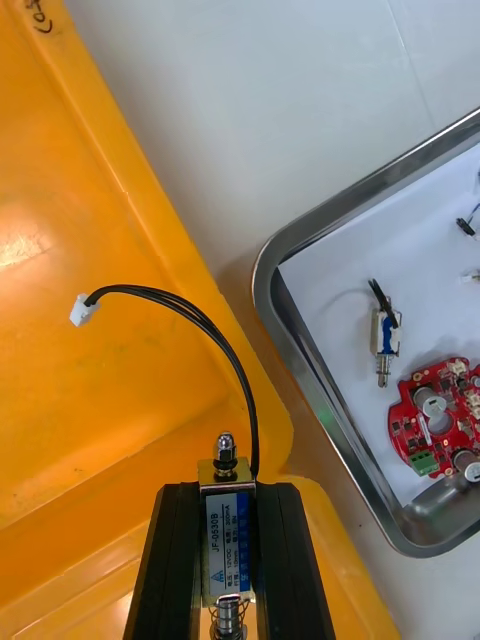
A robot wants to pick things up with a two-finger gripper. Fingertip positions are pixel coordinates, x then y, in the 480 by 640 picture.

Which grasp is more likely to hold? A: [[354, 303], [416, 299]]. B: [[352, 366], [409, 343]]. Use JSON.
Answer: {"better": "B", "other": "slips"}

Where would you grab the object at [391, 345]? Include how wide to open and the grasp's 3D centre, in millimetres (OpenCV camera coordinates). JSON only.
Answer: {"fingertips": [[354, 338], [416, 332]], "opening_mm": 46, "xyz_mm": [105, 17, 265]}

